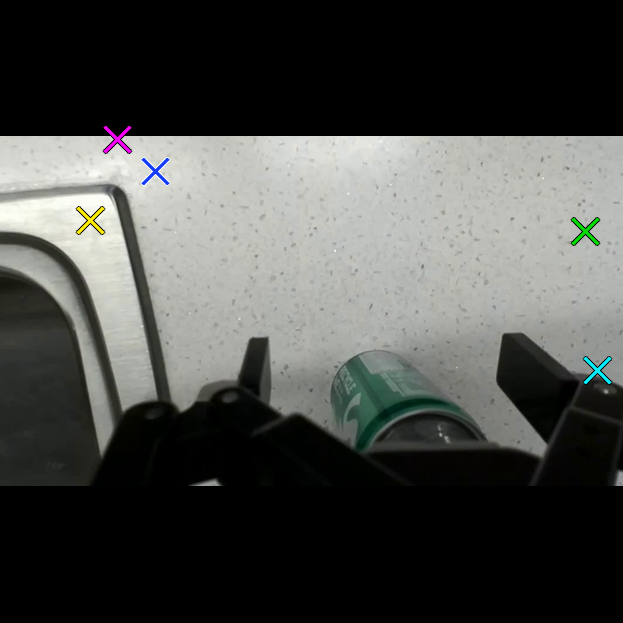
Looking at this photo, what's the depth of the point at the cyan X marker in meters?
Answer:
0.275 m
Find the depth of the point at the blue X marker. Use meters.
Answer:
0.238 m
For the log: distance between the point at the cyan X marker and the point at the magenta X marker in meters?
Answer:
0.319 m
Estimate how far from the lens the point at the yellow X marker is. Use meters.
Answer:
0.235 m
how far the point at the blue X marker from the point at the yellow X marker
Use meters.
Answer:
0.045 m
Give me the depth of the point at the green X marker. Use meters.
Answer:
0.262 m
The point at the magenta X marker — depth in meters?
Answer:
0.234 m
